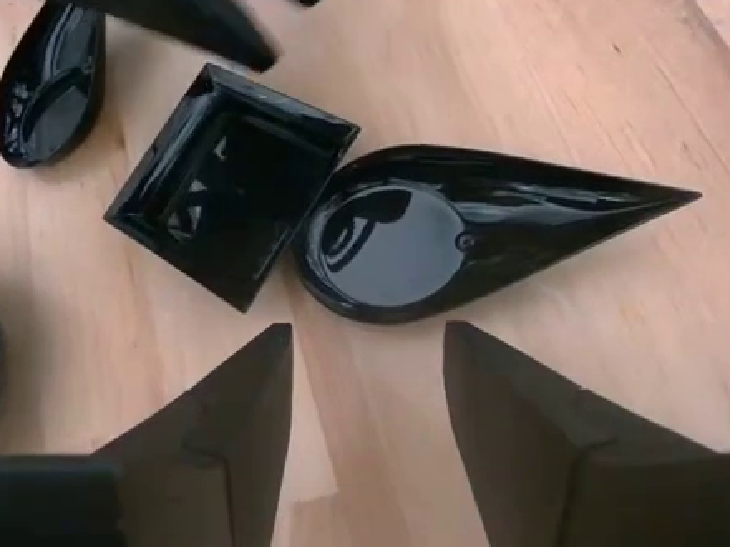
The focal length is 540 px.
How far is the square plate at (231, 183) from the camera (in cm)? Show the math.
True size ≈ 6.2 cm
Edges: (173, 265), (286, 97)
Size in the image = √((286 - 173)² + (265 - 97)²) = 202 px
Depth = focal length · true size / size in the image = 540 · 6.2 / 202 = 16.6 cm
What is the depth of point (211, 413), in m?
0.066
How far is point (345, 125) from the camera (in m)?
0.158
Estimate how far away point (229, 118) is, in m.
0.172
